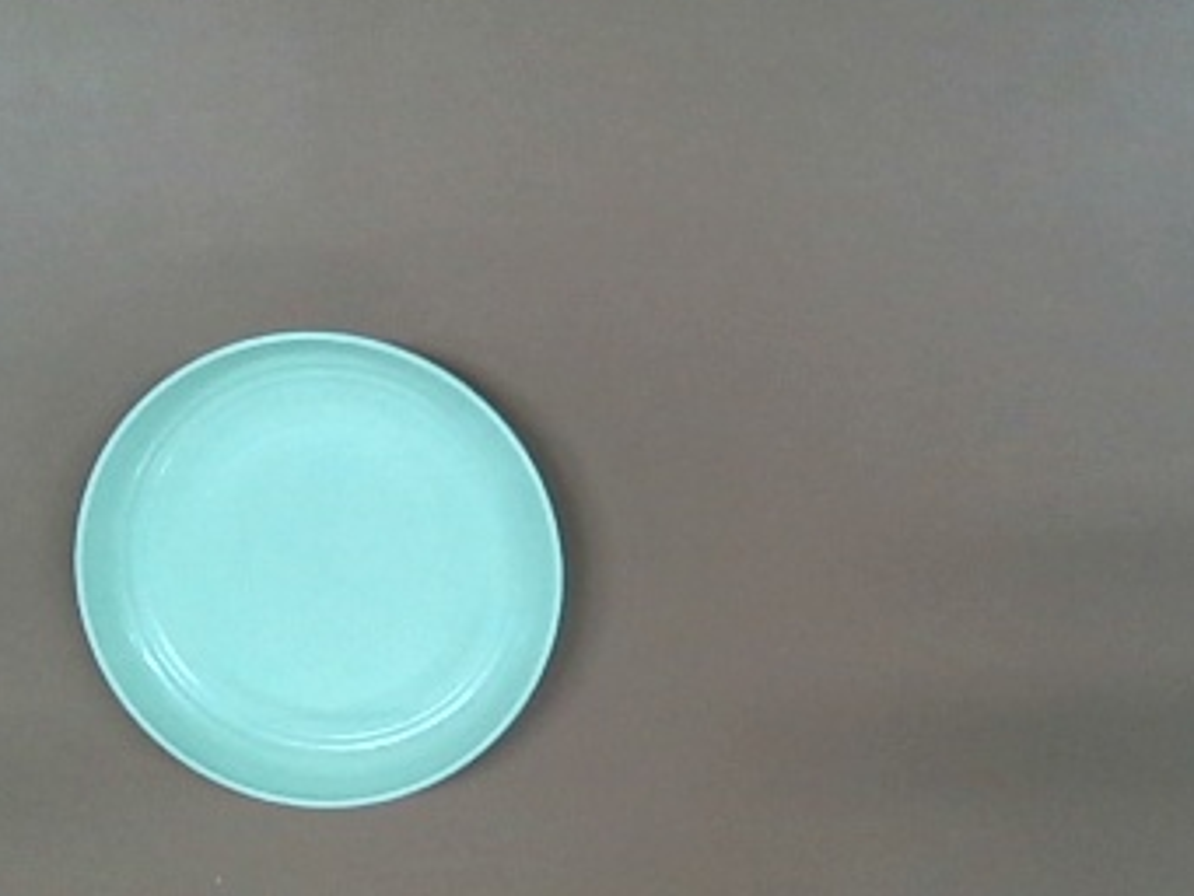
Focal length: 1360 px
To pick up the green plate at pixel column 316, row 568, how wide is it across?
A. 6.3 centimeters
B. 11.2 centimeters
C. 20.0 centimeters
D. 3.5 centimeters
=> C
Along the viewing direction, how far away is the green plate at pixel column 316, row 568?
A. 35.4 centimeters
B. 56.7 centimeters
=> B
